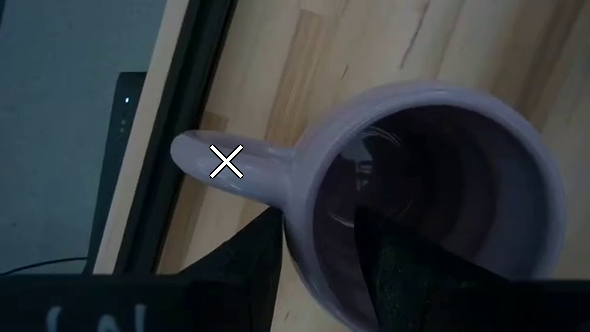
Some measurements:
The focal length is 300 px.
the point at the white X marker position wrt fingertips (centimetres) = 3.5 left; 2.2 up; 0.3 forward
